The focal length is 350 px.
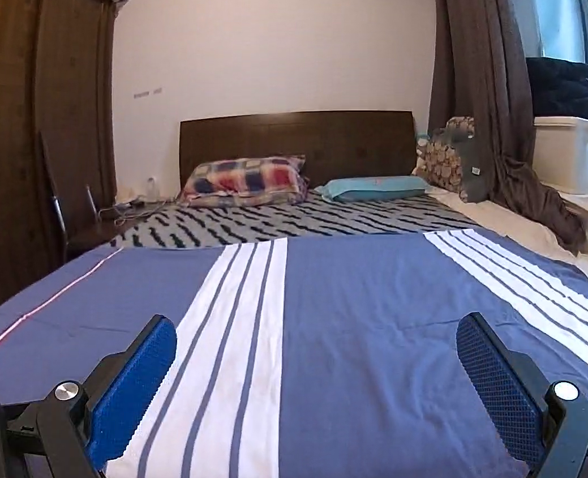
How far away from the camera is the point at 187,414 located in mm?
390

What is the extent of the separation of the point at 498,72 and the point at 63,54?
90.22 inches

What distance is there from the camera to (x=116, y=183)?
88.07 inches

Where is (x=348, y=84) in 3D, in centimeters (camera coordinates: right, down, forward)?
(33.2, -96.3, 201.0)

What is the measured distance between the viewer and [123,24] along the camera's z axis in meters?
1.939

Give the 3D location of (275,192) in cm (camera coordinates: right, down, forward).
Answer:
(-9.5, -23.1, 174.8)

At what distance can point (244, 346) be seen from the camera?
551mm

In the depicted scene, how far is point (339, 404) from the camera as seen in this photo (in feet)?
1.294

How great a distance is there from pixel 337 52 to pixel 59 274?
1.936m

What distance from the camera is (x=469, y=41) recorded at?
4.570 ft

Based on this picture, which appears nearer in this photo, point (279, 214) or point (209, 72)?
point (279, 214)

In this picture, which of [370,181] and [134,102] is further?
[134,102]

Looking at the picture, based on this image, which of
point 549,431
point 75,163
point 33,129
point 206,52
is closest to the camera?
point 549,431

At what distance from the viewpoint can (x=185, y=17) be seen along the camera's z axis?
6.305 feet

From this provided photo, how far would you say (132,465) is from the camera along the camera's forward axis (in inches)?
11.92

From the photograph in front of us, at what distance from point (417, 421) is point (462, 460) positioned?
7.6 centimetres

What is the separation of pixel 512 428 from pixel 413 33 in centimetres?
237.9

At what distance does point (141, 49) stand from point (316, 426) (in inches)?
97.31

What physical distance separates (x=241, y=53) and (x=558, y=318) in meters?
2.159

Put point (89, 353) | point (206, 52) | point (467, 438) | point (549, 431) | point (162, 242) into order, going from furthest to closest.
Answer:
point (206, 52), point (162, 242), point (89, 353), point (467, 438), point (549, 431)

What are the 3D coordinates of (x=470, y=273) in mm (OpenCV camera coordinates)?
(425, 88, 767)

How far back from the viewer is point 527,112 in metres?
1.204

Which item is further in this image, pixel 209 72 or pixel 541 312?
pixel 209 72
